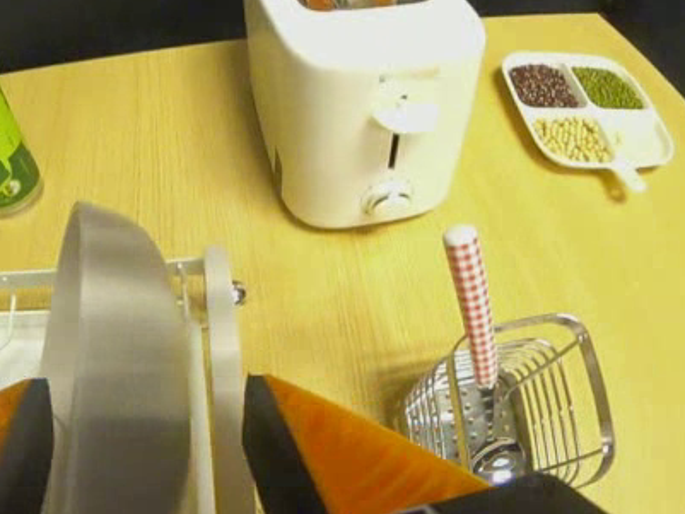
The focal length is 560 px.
> distance camera pixel x=489, y=378
0.241 metres
> Pick the farther one: pixel x=274, y=159 or pixel x=238, y=86.
Pixel x=238, y=86
> What is the distance between pixel x=238, y=86 and pixel x=357, y=241, measured point to point?
0.211 metres
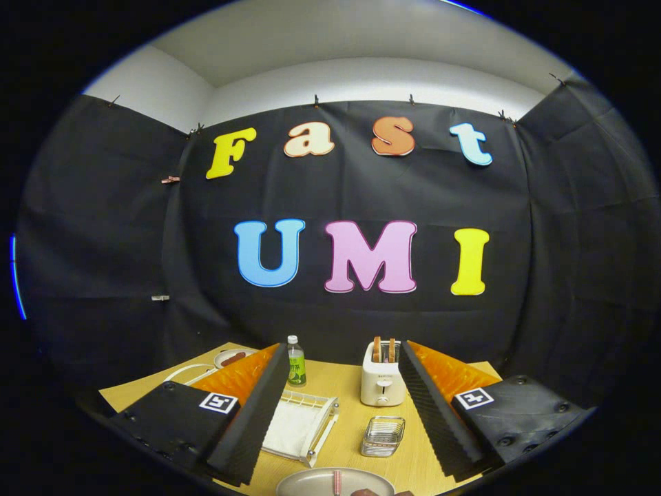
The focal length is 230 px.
> distance camera pixel x=176, y=248
0.956 metres
> What is the distance between pixel x=176, y=248 and pixel x=337, y=312, measured point to point?
0.870 metres
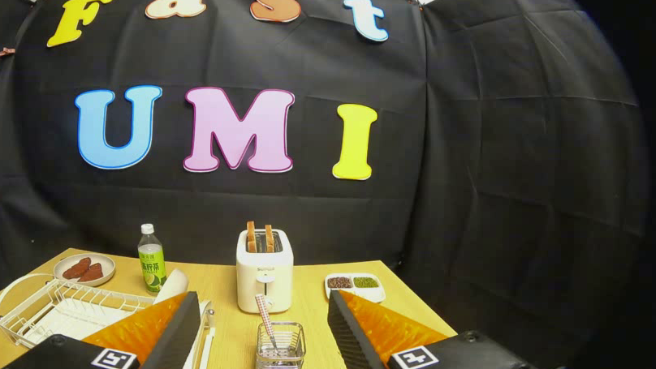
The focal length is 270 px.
> distance camera pixel x=135, y=304
0.424 metres
> What is the distance between pixel x=370, y=332 and pixel x=290, y=190, measured point to point?
0.747 metres
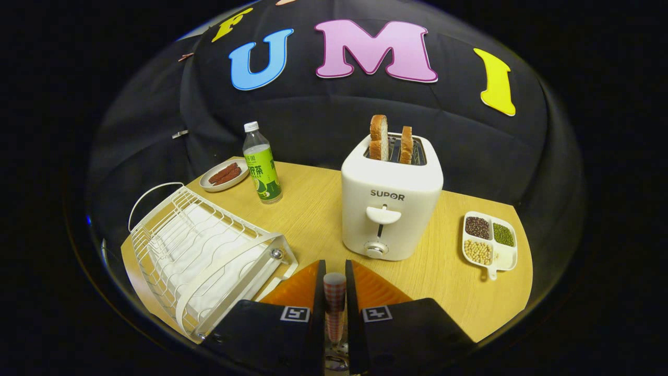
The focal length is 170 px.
> distance camera pixel x=467, y=245
0.227 metres
> What is the distance between pixel x=332, y=158 and pixel x=470, y=262, measured point to point?
0.493 metres
